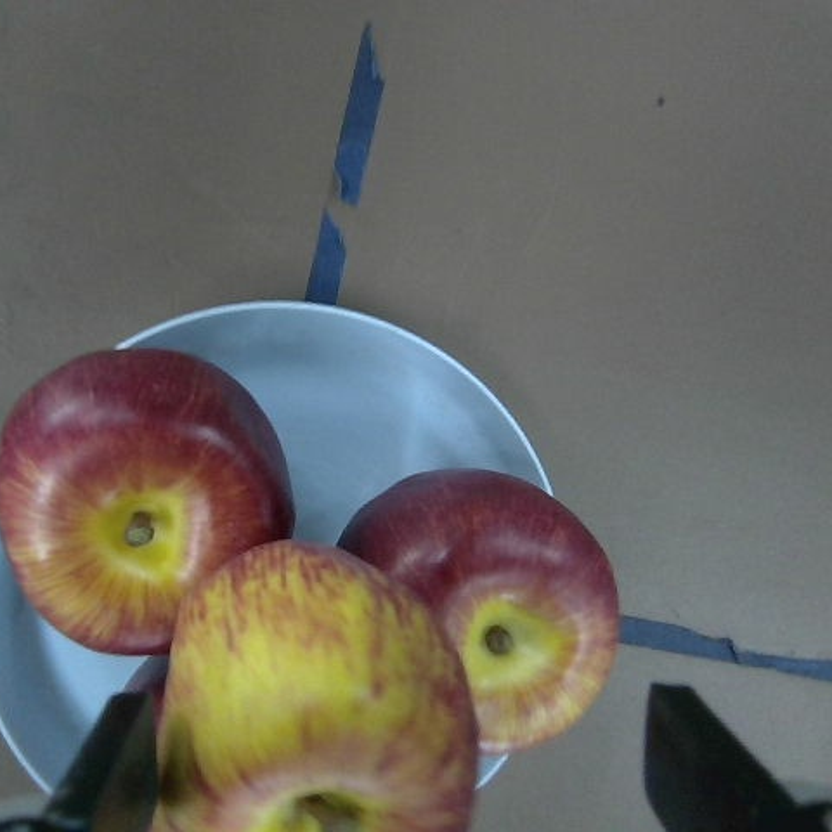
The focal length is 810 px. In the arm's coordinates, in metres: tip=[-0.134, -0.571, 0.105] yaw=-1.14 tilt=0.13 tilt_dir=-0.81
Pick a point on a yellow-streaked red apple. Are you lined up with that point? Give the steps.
Yellow-streaked red apple: at (319, 715)
Spot straight below the gripper: (396, 707)
Offset right in the picture: about -0.016 m
Offset up in the picture: about 0.008 m
Picture right, in the arm's axes = (cos(yaw), sin(yaw)) = (cos(-1.14), sin(-1.14)) = (0.418, -0.909)
Picture up, in the arm's axes = (-sin(yaw), cos(yaw)) = (0.909, 0.418)
Move = offset right * picture right + offset up * picture up = -0.016 * (0.418, -0.909) + 0.008 * (0.909, 0.418) = (0.001, 0.018) m
Target = tip + move = (-0.134, -0.571) + (0.001, 0.018) = (-0.133, -0.553) m
Length of the move = sqrt(0.001^2 + 0.018^2) = 0.018 m
Lined up (within 0.02 m)? 0.018 < 0.02, so yes
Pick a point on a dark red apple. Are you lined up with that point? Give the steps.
Dark red apple: at (515, 576)
Spot straight below the gripper: (396, 707)
Offset right in the picture: about 0.038 m
Offset up in the picture: about 0.014 m
Picture right, in the arm's axes = (cos(yaw), sin(yaw)) = (cos(-1.14), sin(-1.14)) = (0.418, -0.909)
Picture up, in the arm's axes = (-sin(yaw), cos(yaw)) = (0.909, 0.418)
Move = offset right * picture right + offset up * picture up = 0.038 * (0.418, -0.909) + 0.014 * (0.909, 0.418) = (0.029, -0.029) m
Target = tip + move = (-0.134, -0.571) + (0.029, -0.029) = (-0.105, -0.600) m
Length of the move = sqrt(0.029^2 + (-0.029)^2) = 0.041 m
Lined up (within 0.02 m)? 0.041 >= 0.02, so no
